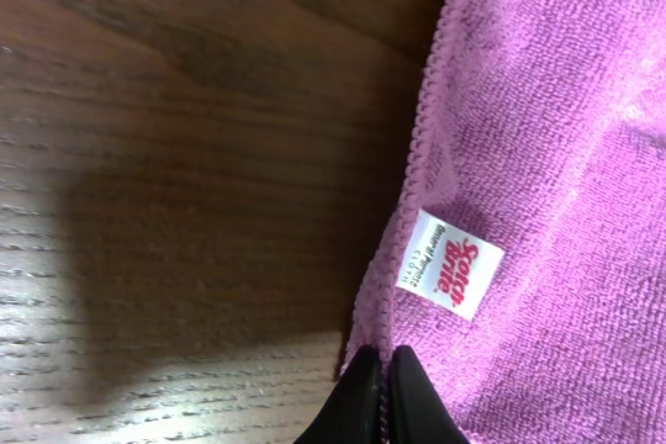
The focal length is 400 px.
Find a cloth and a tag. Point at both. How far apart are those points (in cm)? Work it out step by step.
Cloth: at (592, 153), depth ≈ 11.7 cm
Tag: at (452, 260), depth ≈ 10.5 cm
Offset in the image plane ≈ 5.3 cm
Depth offset = 11.7 − 10.5 = 1.2 cm
Distance = √(offset in the image plane² + depth offset²) = √(5.3² + 1.2²) = 5.4 cm
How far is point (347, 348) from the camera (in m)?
0.107
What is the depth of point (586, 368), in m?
0.136
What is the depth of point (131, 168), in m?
0.076
